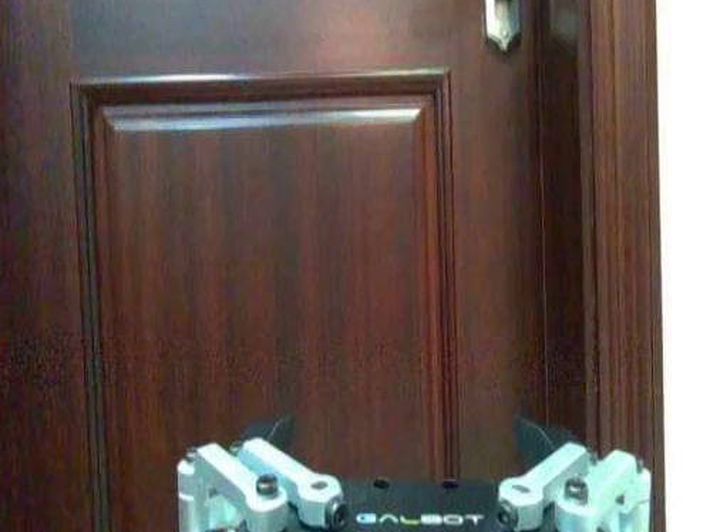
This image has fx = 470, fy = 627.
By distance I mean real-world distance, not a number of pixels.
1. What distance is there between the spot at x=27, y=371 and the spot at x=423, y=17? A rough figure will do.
~58 centimetres
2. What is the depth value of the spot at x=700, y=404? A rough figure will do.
Maybe 49 centimetres.
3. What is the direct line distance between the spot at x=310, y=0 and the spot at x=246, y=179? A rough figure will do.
Roughly 19 centimetres in a straight line.
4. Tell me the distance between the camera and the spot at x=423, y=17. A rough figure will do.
Roughly 59 centimetres from the viewpoint.
